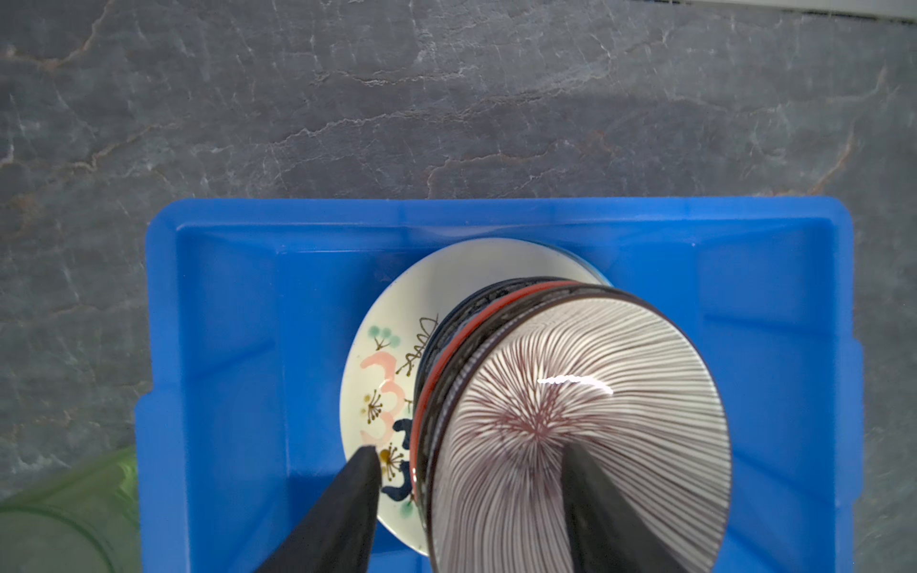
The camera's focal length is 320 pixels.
Where the painted cream plate seen at (469, 265) is the reference, is the blue plastic bin seen at (269, 275) right or left of it in the photo?
left
vertically in the picture, does the painted cream plate seen at (469, 265) go down or up to reach the green cup seen at (81, 508)?
down
In the wrist camera image, does the blue plastic bin seen at (269, 275) need to be moved right or left to be at the green cup seen at (81, 508)?
left
gripper goes 0.27 m forward, fingertips past the blue plastic bin seen at (269, 275)?
yes
When the green cup seen at (81, 508) is moved to the blue plastic bin seen at (269, 275), is the motion up or down in the image?
up
gripper goes 0.3 m forward, fingertips past the painted cream plate seen at (469, 265)?
yes
